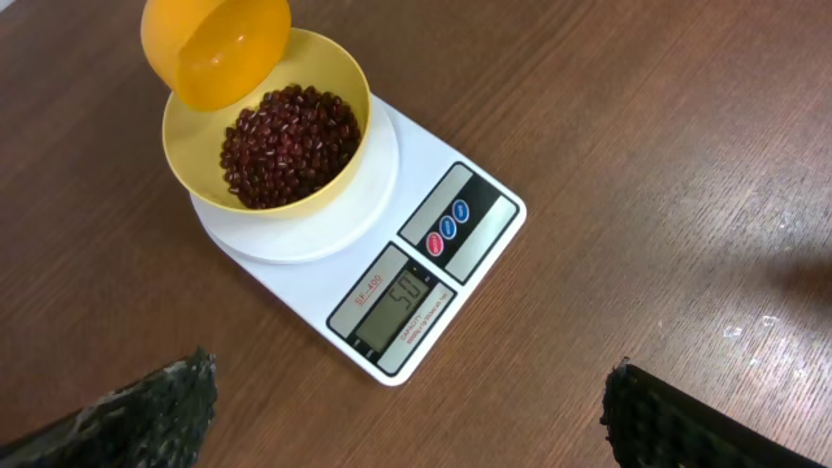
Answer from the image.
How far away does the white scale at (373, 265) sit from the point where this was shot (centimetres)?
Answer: Roughly 27 cm from the viewpoint.
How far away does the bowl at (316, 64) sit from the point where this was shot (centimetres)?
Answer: Roughly 27 cm from the viewpoint.
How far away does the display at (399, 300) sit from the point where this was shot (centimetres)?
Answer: Roughly 27 cm from the viewpoint.
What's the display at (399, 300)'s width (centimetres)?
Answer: Best guess: 2 cm.
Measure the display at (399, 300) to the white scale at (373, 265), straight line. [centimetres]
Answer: Close to 3 cm.
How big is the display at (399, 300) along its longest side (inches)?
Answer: 2 in end to end.
